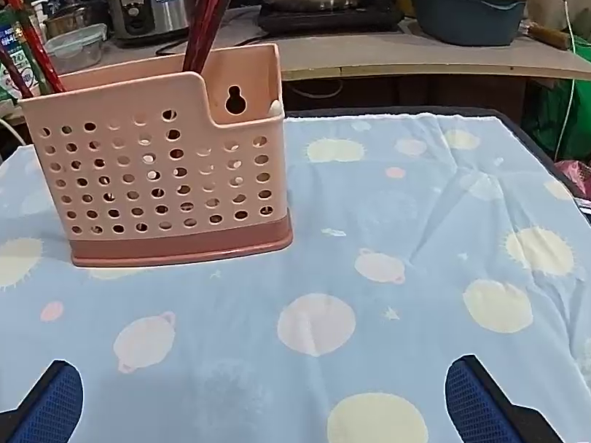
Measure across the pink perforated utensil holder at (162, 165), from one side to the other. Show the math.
Actual span ≈ 15.9 cm
Edge pixels: (146, 58), (173, 262)
Span in pixels = √((173 - 146)² + (262 - 58)²) = 206 px
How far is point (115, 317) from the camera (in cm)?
30.3
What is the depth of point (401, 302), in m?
0.282
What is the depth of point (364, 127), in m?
0.503
